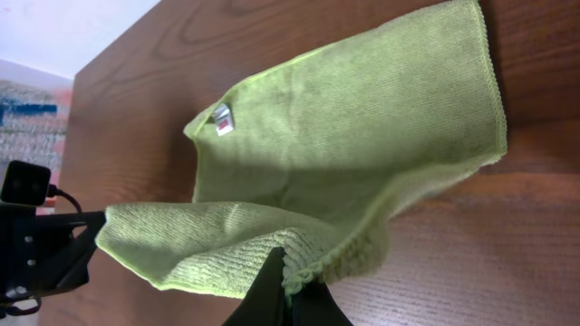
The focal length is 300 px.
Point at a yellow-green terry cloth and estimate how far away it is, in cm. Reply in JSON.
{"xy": [369, 121], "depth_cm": 21.3}
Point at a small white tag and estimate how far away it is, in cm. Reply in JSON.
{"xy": [222, 113], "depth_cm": 32.3}
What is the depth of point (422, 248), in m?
0.187
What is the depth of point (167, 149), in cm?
41.7
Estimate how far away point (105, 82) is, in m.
0.639
